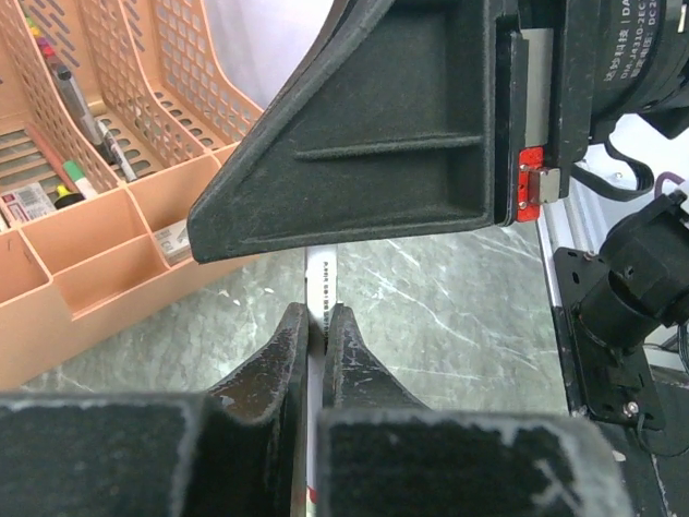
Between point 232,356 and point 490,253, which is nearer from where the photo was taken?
point 232,356

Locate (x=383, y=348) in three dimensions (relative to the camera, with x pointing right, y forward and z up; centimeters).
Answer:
(3.4, 41.7, -8.0)

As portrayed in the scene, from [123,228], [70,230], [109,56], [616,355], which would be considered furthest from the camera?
[109,56]

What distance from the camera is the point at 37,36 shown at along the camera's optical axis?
0.40 m

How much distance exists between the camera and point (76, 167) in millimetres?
475

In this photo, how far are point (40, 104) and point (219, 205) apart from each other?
0.49 meters

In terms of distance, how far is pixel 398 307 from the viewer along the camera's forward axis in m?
0.45

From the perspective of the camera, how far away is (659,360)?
44.1cm

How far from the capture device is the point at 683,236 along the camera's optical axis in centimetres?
34.9

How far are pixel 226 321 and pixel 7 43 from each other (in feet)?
1.18

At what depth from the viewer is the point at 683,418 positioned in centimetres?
40.7

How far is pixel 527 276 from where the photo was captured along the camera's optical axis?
0.50m

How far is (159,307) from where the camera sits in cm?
40.7

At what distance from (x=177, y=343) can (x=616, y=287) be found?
38.0cm

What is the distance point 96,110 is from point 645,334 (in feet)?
2.05

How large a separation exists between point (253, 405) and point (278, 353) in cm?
2.7

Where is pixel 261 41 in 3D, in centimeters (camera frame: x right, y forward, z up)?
(-10.4, 58.8, 27.0)

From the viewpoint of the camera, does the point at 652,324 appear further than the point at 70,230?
Yes

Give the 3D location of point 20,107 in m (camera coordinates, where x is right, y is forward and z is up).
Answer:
(-0.361, 0.521, 0.168)

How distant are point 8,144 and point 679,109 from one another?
0.60 metres

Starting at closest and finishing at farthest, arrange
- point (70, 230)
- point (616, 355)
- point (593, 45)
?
1. point (593, 45)
2. point (70, 230)
3. point (616, 355)

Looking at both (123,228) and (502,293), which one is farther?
(502,293)

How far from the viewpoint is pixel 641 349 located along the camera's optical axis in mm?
442
